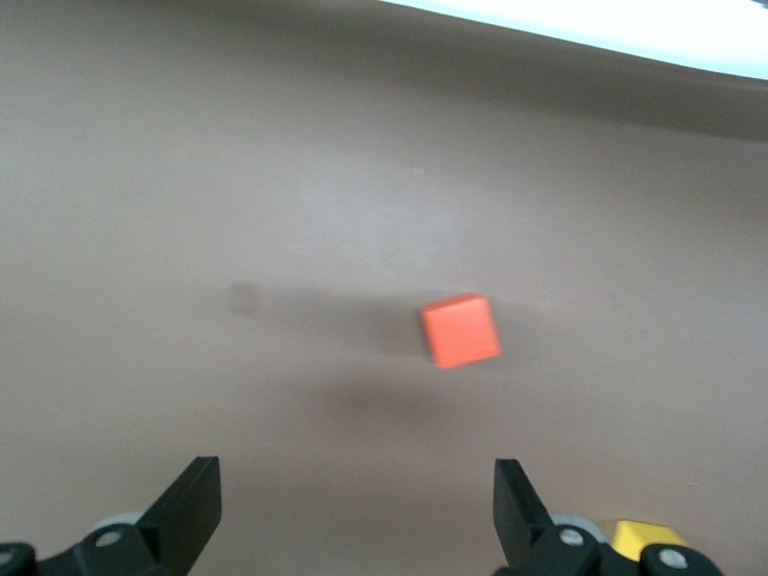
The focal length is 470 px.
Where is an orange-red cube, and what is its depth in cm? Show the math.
Location: (460, 327)
Endpoints: (427, 339), (492, 321)
Size in the image = sqrt((492 - 427)^2 + (339 - 321)^2) = 67 px
True size: about 5.6 cm
Distance = focal length * true size / size in the image = 470 * 5.6 / 67 = 39.3 cm
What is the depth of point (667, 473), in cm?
43.9
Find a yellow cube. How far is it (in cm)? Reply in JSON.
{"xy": [633, 534], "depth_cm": 42.8}
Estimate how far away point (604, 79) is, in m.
0.407
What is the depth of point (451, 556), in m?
0.445
